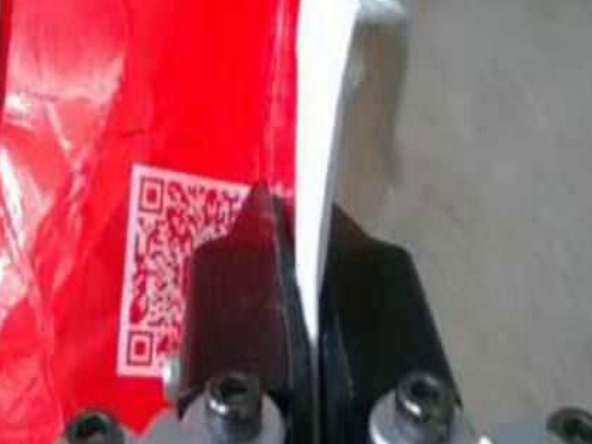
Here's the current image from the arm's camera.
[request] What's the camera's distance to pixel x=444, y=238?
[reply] Maybe 626 millimeters.
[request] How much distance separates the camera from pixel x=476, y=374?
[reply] I'd estimate 577 millimeters.
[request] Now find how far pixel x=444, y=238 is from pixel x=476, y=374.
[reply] ~97 millimeters
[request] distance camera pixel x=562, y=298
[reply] The camera is 606 millimeters from pixel x=562, y=298.
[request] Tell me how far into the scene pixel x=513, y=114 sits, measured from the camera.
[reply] 671 millimeters from the camera.
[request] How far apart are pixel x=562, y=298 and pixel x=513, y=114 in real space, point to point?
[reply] Roughly 141 millimeters in a straight line.
